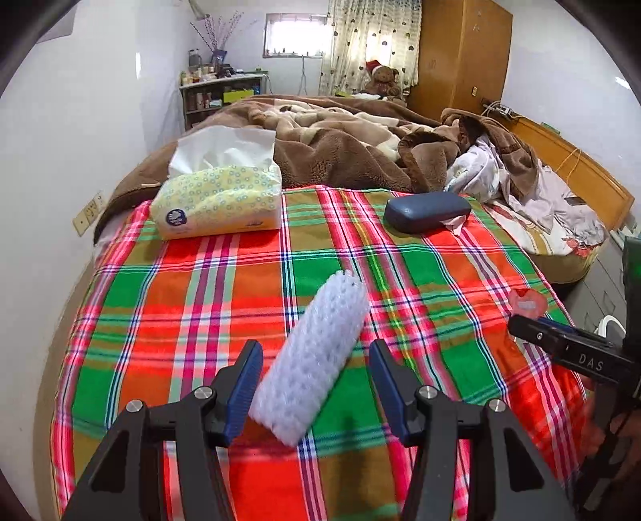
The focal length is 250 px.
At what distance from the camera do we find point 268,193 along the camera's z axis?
229 mm

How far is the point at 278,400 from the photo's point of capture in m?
0.11

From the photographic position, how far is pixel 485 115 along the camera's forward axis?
4.308 feet

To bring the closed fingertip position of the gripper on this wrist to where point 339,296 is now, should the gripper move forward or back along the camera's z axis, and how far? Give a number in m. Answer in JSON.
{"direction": "forward", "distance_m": 0.023}

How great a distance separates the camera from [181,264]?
0.21m

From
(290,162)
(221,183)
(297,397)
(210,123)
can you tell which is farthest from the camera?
(210,123)

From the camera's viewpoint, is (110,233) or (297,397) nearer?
(297,397)

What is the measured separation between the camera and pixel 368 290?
0.681ft

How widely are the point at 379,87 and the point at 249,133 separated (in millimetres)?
2430

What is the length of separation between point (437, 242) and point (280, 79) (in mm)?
2470

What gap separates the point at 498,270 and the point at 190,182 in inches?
14.35

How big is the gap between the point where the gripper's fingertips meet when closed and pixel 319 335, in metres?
0.008

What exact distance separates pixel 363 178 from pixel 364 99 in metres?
1.17

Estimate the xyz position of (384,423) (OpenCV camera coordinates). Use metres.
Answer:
(0.042, 0.090, 0.133)

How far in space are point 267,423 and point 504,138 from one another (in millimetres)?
1162

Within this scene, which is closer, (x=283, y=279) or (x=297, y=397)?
(x=297, y=397)

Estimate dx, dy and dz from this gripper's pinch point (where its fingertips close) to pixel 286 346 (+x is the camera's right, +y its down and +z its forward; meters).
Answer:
(-0.017, 0.002, 0.004)

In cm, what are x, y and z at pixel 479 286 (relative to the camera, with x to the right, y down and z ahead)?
(17.2, 0.6, 22.2)

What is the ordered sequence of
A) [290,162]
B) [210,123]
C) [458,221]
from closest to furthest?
[458,221] → [290,162] → [210,123]

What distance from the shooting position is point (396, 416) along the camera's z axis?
0.07m

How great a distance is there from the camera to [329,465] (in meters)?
0.11

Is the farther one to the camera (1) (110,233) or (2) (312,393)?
(1) (110,233)

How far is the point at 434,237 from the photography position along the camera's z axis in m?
0.27

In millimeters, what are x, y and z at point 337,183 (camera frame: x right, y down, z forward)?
(37, -176, 421)

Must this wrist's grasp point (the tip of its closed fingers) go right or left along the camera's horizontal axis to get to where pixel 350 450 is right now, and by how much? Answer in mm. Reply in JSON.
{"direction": "right", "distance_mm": 20}

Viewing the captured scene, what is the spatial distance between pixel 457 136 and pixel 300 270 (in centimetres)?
89.5

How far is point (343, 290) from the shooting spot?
157 millimetres
